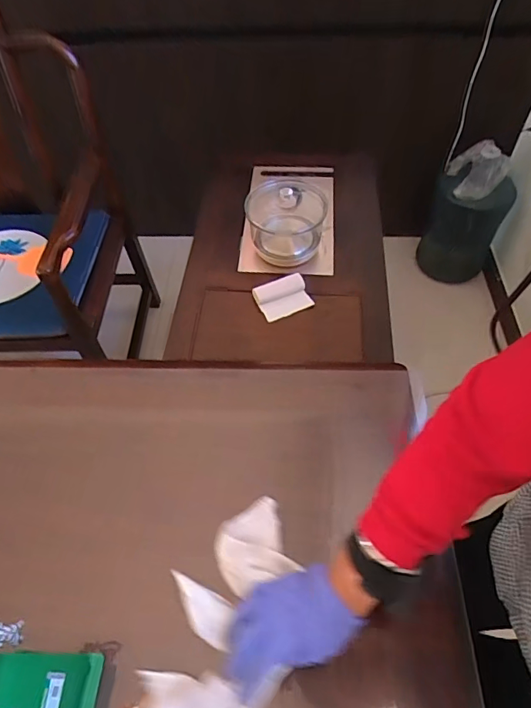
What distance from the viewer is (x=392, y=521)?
427 millimetres

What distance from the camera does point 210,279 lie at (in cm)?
93.6

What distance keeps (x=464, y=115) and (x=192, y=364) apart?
5.142 ft

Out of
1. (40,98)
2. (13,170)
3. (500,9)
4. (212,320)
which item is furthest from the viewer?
(500,9)

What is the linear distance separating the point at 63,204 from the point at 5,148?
19.1 centimetres

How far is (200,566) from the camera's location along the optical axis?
23.21 inches

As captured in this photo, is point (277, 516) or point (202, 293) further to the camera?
point (202, 293)

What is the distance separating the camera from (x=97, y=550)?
57.4 centimetres

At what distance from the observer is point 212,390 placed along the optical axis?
2.290 ft

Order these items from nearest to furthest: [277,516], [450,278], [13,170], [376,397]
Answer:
[277,516] < [376,397] < [13,170] < [450,278]

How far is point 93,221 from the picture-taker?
4.035 ft

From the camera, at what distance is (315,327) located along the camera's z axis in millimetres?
881

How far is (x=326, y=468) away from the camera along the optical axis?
642 mm

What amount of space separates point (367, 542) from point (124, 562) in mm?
304

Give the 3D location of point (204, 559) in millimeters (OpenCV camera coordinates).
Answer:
(-78, 262, 593)

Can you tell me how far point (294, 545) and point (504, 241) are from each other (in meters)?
1.402

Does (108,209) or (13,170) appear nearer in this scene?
(13,170)

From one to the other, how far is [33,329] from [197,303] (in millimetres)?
441

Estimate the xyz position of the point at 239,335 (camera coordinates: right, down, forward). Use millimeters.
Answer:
(-47, -34, 852)

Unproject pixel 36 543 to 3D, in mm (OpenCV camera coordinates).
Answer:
(-280, 233, 569)

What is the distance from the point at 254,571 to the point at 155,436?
0.780 feet

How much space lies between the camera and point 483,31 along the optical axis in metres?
1.419

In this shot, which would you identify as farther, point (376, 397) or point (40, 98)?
point (40, 98)
